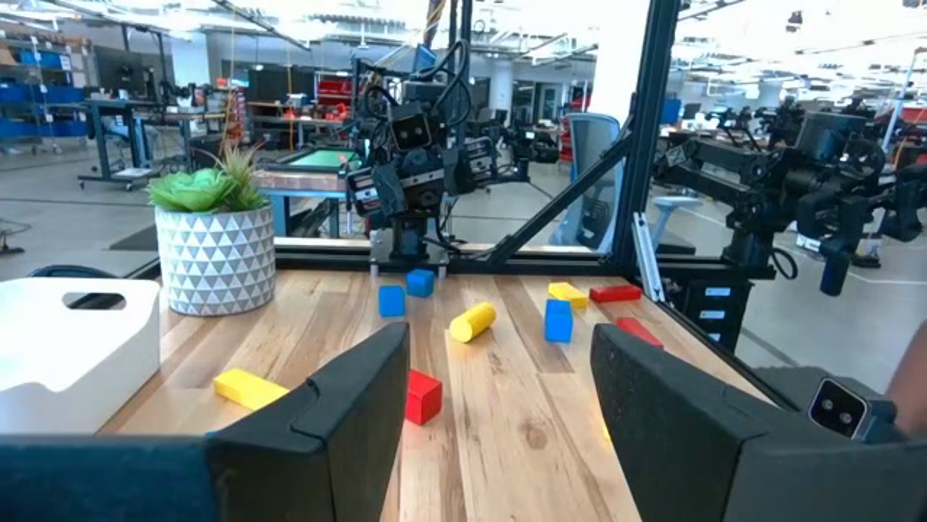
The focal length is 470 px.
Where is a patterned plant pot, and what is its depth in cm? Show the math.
Location: (213, 245)
Edge pixels: (214, 215), (216, 316)
Span in the image = sqrt((216 - 214)^2 + (316 - 215)^2) = 101 px
Actual span ≈ 12.3 cm
Distance = focal length * actual span / span in the image = 470 * 12.3 / 101 = 57.2 cm
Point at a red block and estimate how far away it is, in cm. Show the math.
Location: (423, 399)
Edge pixels: (421, 424), (426, 376)
Span in the image = sqrt((426 - 421)^2 + (424 - 376)^2) = 48 px
Actual span ≈ 3.9 cm
Distance = focal length * actual span / span in the image = 470 * 3.9 / 48 = 38.2 cm
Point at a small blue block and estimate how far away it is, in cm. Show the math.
Location: (558, 313)
Edge pixels: (559, 300), (559, 341)
Span in the image = 341 - 300 = 41 px
Actual span ≈ 5.1 cm
Distance = focal length * actual span / span in the image = 470 * 5.1 / 41 = 58.5 cm
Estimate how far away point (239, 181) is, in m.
0.585
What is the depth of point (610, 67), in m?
3.837
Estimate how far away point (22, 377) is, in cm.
42.2
